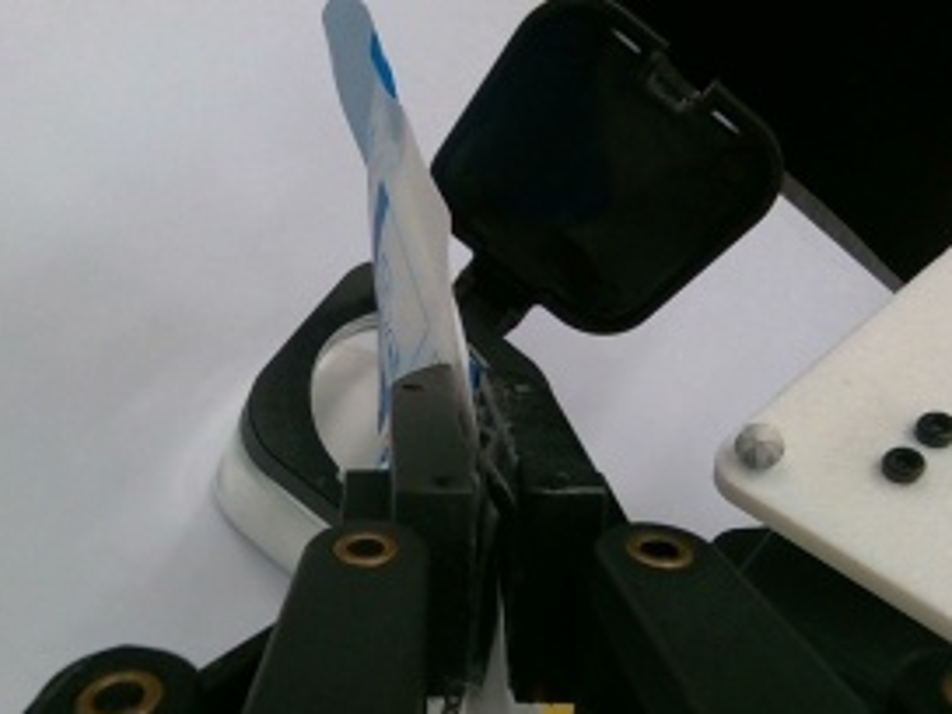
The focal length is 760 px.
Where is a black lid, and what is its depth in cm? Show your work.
Position in the image: (607, 166)
Edges: (479, 87), (702, 269)
Apparent span = √((702 − 479)² + (269 − 87)²) = 288 px
Physical span ≈ 7.3 cm
Depth = focal length × physical span ÷ apparent span = 760 × 7.3 ÷ 288 = 19.3 cm
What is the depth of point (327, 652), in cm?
6.0
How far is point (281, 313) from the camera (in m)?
0.296
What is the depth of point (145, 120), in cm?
30.7
